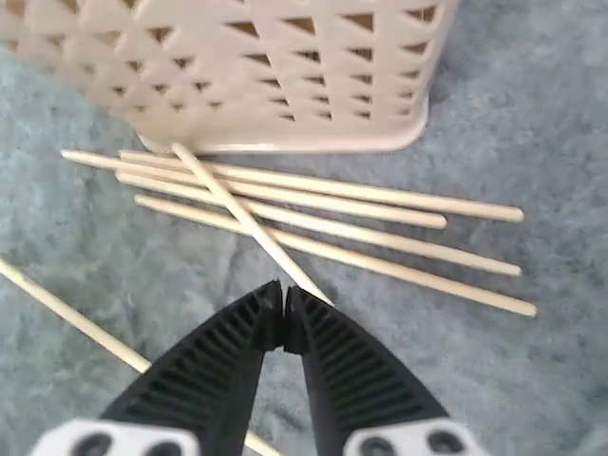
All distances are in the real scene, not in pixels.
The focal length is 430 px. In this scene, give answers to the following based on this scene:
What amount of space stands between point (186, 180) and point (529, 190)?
0.158m

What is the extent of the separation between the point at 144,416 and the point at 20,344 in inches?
6.75

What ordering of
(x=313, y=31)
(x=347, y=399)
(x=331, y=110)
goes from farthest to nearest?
(x=331, y=110) → (x=313, y=31) → (x=347, y=399)

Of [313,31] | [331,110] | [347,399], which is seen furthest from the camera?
[331,110]

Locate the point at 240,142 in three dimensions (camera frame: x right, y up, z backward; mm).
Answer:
(-34, 40, -202)

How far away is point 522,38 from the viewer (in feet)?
0.662

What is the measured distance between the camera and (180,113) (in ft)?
0.558

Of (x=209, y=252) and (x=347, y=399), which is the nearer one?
(x=347, y=399)

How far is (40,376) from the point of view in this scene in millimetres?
205

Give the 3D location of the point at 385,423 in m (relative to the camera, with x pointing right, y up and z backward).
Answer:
(0.014, -0.037, -0.082)

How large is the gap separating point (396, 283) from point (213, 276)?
0.280 ft

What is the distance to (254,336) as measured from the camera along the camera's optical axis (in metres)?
0.109

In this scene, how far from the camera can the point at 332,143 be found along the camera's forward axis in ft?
0.656

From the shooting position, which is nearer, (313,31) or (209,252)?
(313,31)

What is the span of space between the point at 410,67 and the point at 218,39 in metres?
0.059

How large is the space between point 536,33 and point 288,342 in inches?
7.24

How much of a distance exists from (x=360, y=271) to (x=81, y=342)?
0.450 feet

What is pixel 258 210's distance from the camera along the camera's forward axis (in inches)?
7.98

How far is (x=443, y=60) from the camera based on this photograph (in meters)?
0.205

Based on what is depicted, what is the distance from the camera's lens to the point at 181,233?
0.208m

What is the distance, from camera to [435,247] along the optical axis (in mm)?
191

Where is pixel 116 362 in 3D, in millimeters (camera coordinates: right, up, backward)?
(-92, -63, -202)

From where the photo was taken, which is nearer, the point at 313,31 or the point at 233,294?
the point at 313,31
